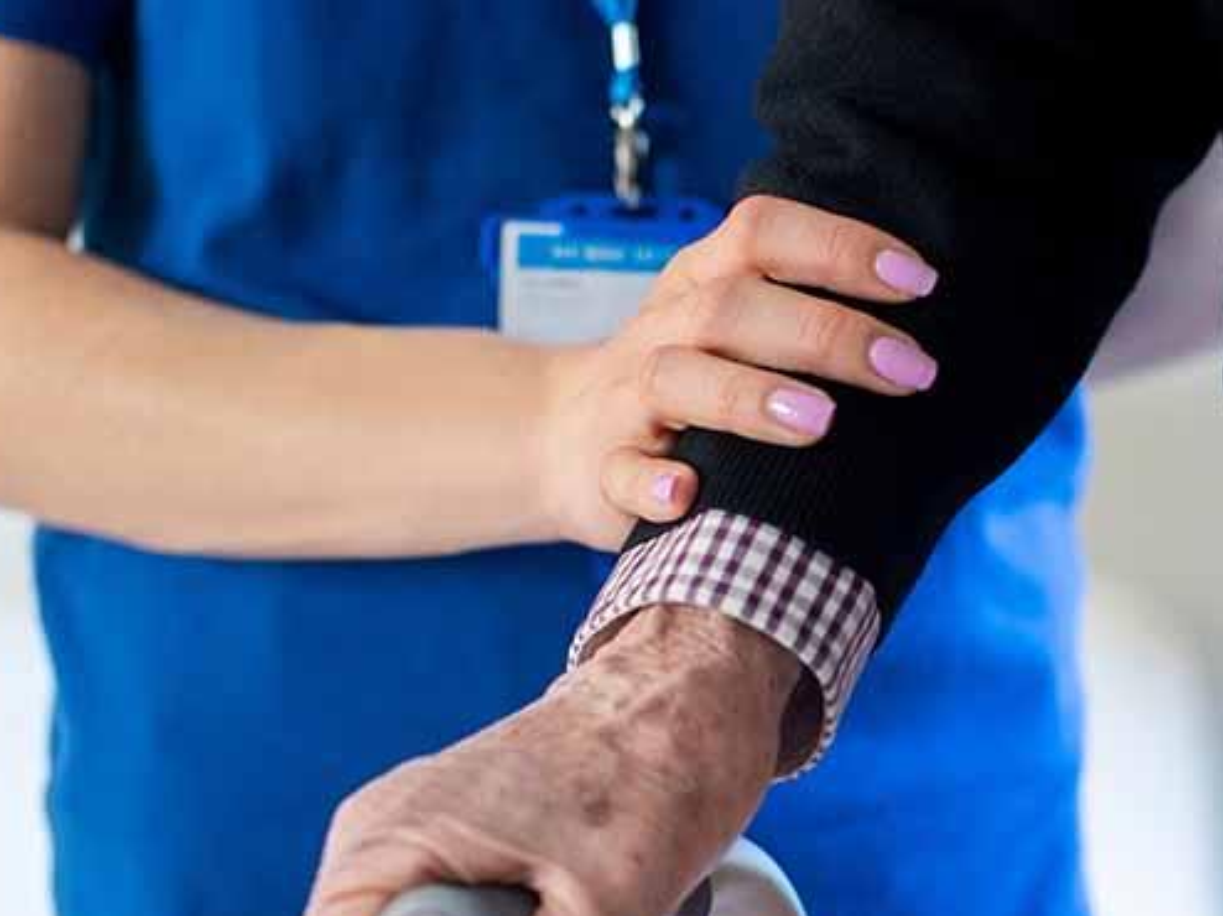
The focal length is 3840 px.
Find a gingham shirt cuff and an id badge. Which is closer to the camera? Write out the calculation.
Gingham shirt cuff: at (753, 600), depth ≈ 109.4 cm
Id badge: at (585, 263), depth ≈ 130.2 cm
Compare the depths: 109.4 < 130.2
Closer: gingham shirt cuff
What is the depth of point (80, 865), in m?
1.357
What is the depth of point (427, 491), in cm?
125.3
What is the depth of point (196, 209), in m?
1.309
